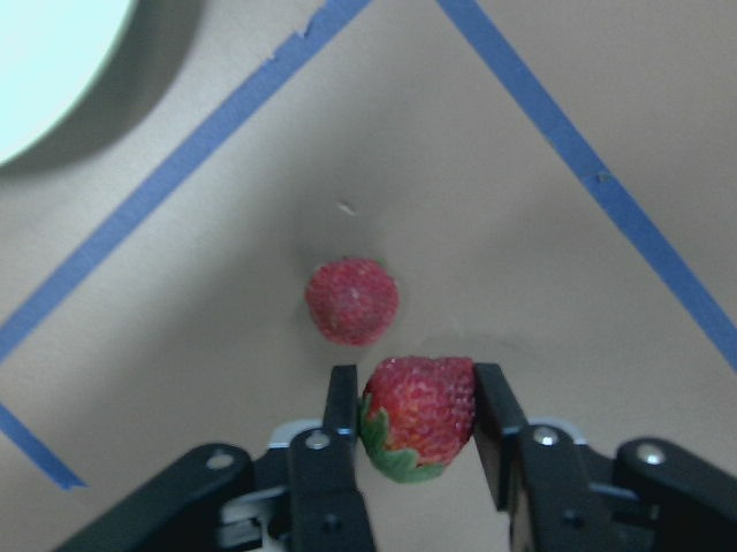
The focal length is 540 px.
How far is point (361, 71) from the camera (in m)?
0.182
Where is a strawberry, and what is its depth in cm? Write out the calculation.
Location: (416, 422)
Edge pixels: (416, 357), (416, 481)
Span in pixels = 481 - 357 = 124 px
Actual span: about 3.1 cm
Depth = focal length * actual span / span in pixels = 540 * 3.1 / 124 = 13.5 cm
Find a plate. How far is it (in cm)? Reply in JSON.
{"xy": [58, 43], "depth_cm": 17.2}
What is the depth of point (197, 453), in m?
0.107
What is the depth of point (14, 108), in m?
0.176
